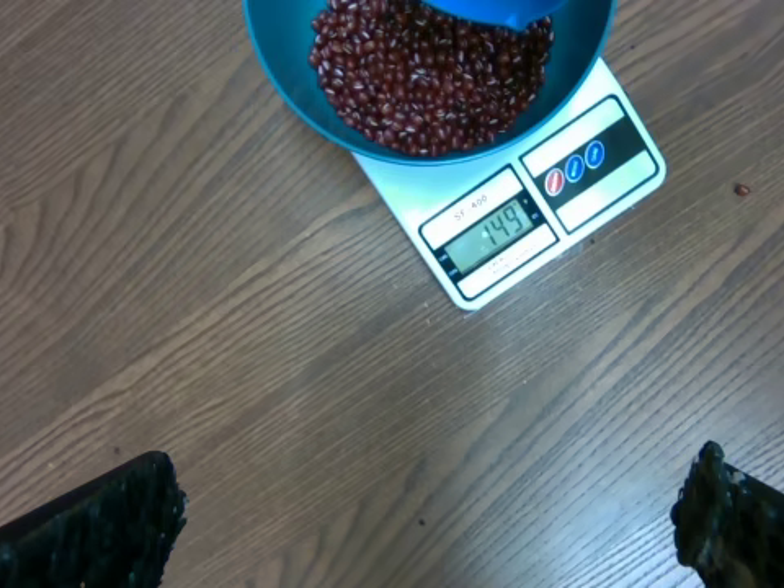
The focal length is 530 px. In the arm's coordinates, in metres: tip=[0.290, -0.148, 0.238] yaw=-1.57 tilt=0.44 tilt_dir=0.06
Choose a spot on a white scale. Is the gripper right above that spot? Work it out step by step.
White scale: at (494, 213)
Going straight down, the gripper lands at: (449, 343)
Gap right in the picture: about 0.027 m
Gap up in the picture: about 0.081 m
Picture right, in the arm's axes = (cos(yaw), sin(yaw)) = (cos(-1.57), sin(-1.57)) = (0.001, -1.000)
Picture up, in the arm's axes = (-sin(yaw), cos(yaw)) = (1.000, 0.001)
Move = gap right * picture right + gap up * picture up = 0.027 * (0.001, -1.000) + 0.081 * (1.000, 0.001) = (0.081, -0.027) m
Goal = tip + move = (0.290, -0.148) + (0.081, -0.027) = (0.371, -0.175) m
Distance to move = sqrt(0.081^2 + (-0.027)^2) = 0.085 m
Lined up (within 0.02 m)? 0.085 >= 0.02, so no
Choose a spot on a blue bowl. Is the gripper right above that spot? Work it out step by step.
Blue bowl: at (286, 54)
Going straight down, the gripper lands at: (449, 343)
Gap right in the picture: about -0.082 m
Gap up in the picture: about 0.152 m
Picture right, in the arm's axes = (cos(yaw), sin(yaw)) = (cos(-1.57), sin(-1.57)) = (0.001, -1.000)
Picture up, in the arm's axes = (-sin(yaw), cos(yaw)) = (1.000, 0.001)
Move = gap right * picture right + gap up * picture up = -0.082 * (0.001, -1.000) + 0.152 * (1.000, 0.001) = (0.152, 0.082) m
Goal = tip + move = (0.290, -0.148) + (0.152, 0.082) = (0.442, -0.066) m
Distance to move = sqrt(0.152^2 + 0.082^2) = 0.173 m
Lined up (within 0.02 m)? 0.173 >= 0.02, so no
